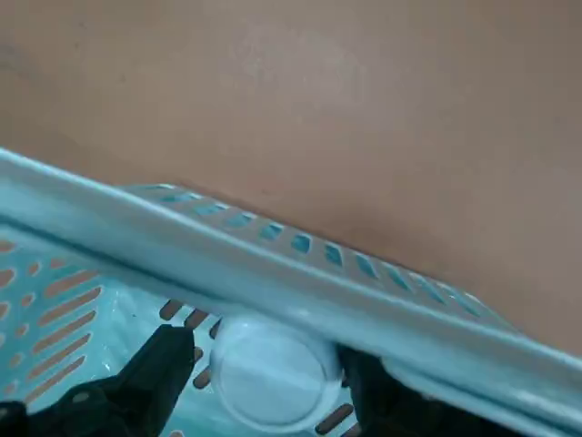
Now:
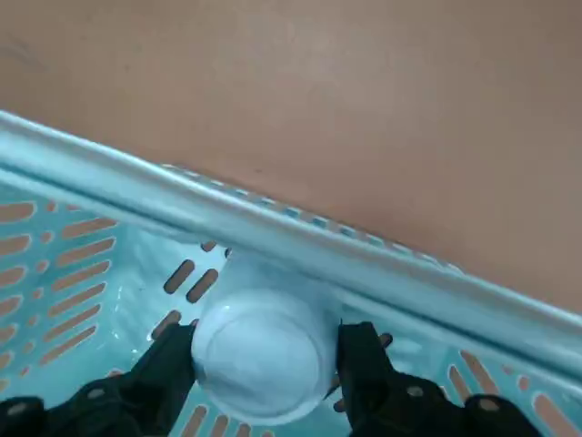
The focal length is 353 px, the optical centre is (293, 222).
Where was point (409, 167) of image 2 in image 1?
[424, 190]
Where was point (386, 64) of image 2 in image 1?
[403, 83]
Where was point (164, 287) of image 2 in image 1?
[160, 313]
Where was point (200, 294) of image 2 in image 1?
[199, 321]
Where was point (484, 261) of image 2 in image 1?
[499, 289]
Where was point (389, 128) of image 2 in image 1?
[404, 150]
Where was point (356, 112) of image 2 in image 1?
[371, 132]
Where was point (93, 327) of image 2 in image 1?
[81, 358]
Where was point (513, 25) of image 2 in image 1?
[534, 48]
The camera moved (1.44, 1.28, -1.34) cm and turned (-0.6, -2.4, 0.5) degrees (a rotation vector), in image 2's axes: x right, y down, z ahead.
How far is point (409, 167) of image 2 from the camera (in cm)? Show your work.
Match in image 1: (424, 190)
Lens distortion: small
With the camera's turn undone = (424, 190) rotated by (0.6, 2.4, -0.5) degrees = (441, 184)
Disparity in x = 441 - 409 = 32 px
Pixels from centre = 441 - 293 = 148 px
Depth = (focal length * move right - pixels from centre * move ahead) / disparity = (353 * 1.44 - 148 * (-1.34)) / 32 = (508.32 - (-198.32)) / 32 = 706.64 / 32 = 22.1 cm
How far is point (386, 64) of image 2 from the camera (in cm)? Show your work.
Match in image 1: (403, 83)
Lens distortion: small
With the camera's turn undone = (403, 83) rotated by (0.6, 2.4, -0.5) degrees = (419, 76)
Disparity in x = 419 - 386 = 33 px
Pixels from centre = 419 - 293 = 126 px
Depth = (focal length * move right - pixels from centre * move ahead) / disparity = (353 * 1.44 - 126 * (-1.34)) / 33 = (508.32 - (-168.84)) / 33 = 677.16 / 33 = 20.5 cm
